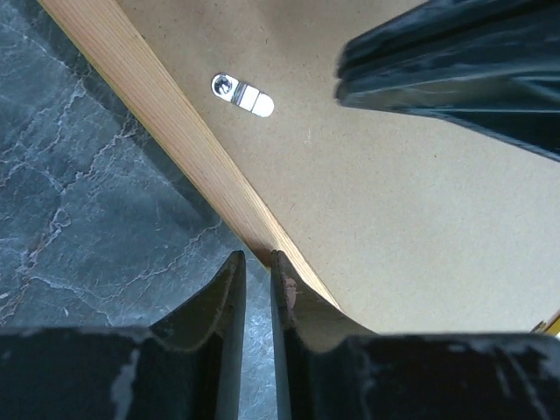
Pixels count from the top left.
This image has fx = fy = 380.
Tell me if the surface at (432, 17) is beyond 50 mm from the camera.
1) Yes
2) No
1
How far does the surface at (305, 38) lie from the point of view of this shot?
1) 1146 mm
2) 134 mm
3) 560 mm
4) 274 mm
2
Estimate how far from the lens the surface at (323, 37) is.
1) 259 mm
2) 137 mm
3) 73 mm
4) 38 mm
2
